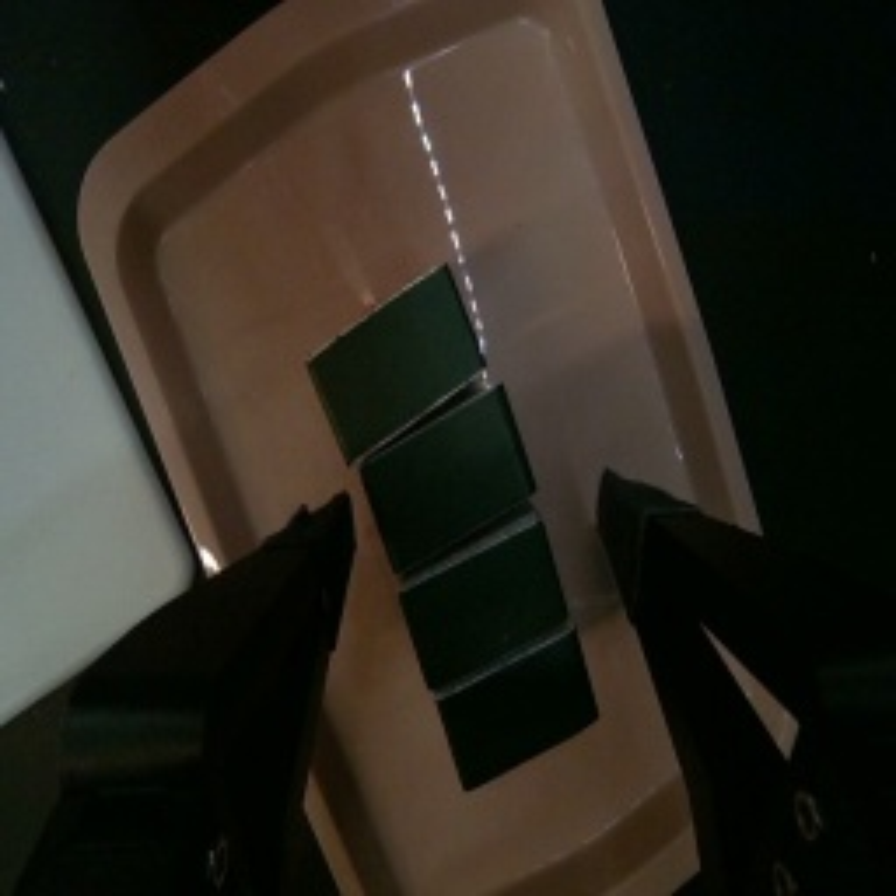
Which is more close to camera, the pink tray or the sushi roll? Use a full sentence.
Between the pink tray and the sushi roll, the one that comes first in depth is the sushi roll.

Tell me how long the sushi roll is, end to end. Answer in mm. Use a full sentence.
From one end to the other, the sushi roll is roughly 35 mm.

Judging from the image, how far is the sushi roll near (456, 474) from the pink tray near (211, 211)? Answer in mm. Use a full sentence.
The straight-line distance between the sushi roll and the pink tray is 98 mm.

